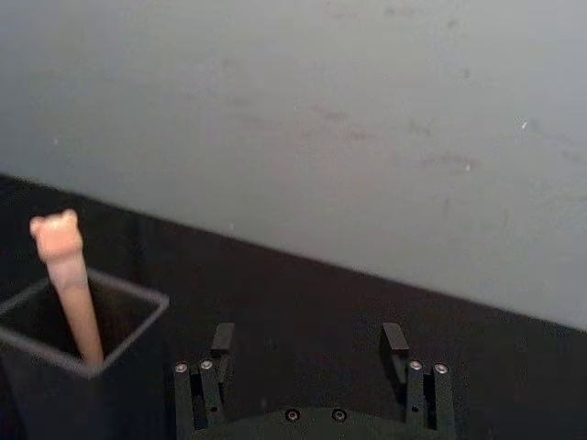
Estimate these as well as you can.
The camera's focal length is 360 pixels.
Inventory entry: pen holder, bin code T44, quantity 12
How far are the point at pixel 71,283 and the spot at pixel 282,113 from each other? No need to be exact.
0.30 metres

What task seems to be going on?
Possibly putting a stick-like item in a container, or taking it out

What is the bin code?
The bin code is T44.

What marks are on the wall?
Faint dark smudges and small scuffs

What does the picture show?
A black gripper faces a grey wall above a black surface, with a pinkish stick-like object with an animal-shaped top standing in a dark square container on the left.

